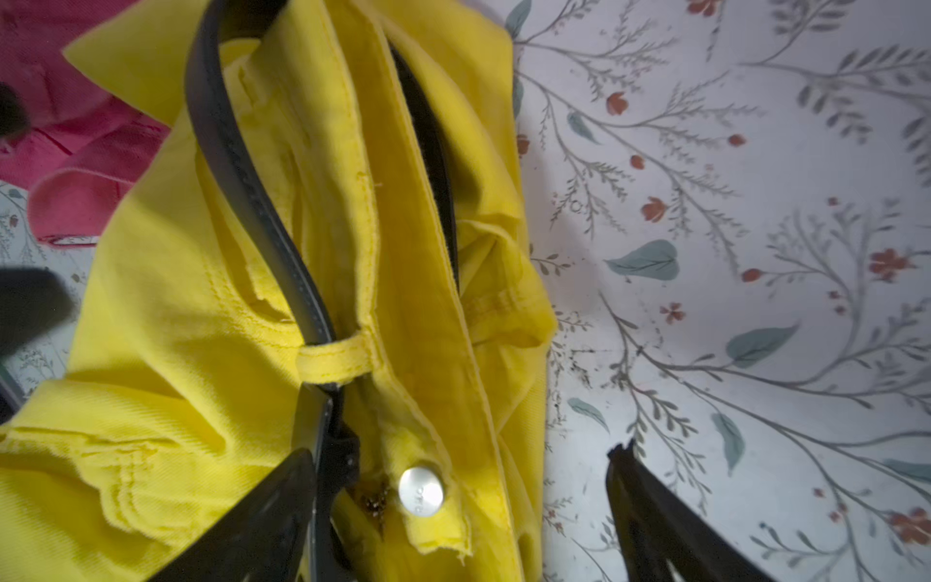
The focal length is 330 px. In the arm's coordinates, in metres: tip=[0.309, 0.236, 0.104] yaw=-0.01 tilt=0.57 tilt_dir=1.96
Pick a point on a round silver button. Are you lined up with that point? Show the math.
Round silver button: pixel (421, 491)
Spot straight below the gripper: (494, 409)
Gap right in the image ≈ -0.018 m
Gap up in the image ≈ -0.014 m
Image right, in the arm's axes = (cos(yaw), sin(yaw)) = (cos(-0.01), sin(-0.01)) = (1.000, -0.010)
Image up, in the arm's axes = (-sin(yaw), cos(yaw)) = (0.010, 1.000)
Move = gap right * image right + gap up * image up = -0.018 * (1.000, -0.010) + (-0.014) * (0.010, 1.000) = (-0.018, -0.014) m
Goal = tip + move = (0.309, 0.236) + (-0.018, -0.014) = (0.291, 0.222) m
Distance to move = sqrt((-0.018)^2 + (-0.014)^2) = 0.023 m
Lined up (within 0.02 m)? 0.023 >= 0.02, so no
